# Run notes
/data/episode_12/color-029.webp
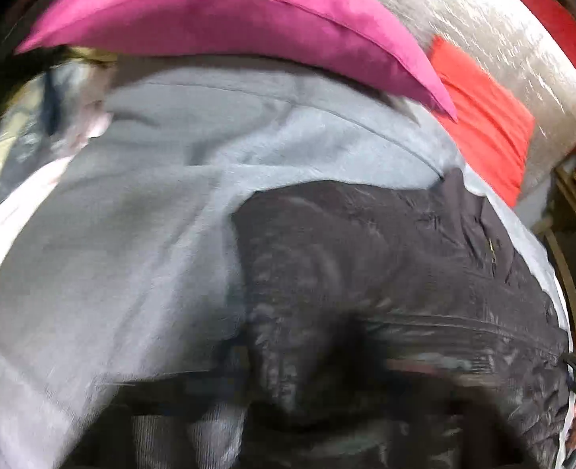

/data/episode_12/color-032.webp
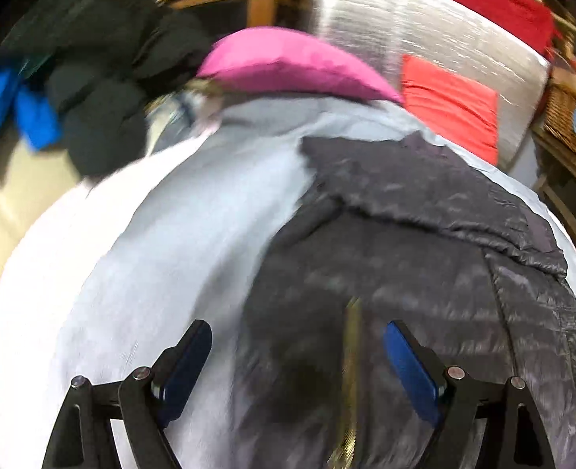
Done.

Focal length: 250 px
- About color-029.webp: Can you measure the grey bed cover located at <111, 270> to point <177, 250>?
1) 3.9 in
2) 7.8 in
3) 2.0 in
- 3
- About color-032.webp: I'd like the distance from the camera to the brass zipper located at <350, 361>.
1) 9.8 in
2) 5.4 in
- 2
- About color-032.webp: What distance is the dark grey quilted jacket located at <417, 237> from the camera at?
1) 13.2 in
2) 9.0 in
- 2
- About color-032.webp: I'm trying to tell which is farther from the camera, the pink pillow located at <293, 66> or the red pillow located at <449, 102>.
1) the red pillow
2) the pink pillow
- 1
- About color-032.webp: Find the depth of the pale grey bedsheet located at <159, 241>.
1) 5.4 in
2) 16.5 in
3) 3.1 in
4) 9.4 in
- 4
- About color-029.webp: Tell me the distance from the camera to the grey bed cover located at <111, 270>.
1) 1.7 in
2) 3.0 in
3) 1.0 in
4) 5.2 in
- 4
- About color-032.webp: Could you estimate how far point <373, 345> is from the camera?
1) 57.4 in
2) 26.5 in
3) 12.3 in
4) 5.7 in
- 4
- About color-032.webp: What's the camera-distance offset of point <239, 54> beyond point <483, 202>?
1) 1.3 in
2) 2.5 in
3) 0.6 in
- 2
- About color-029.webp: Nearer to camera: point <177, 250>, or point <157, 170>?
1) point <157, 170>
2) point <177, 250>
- 2
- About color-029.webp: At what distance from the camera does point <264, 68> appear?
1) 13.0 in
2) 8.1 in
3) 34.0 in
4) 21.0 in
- 2
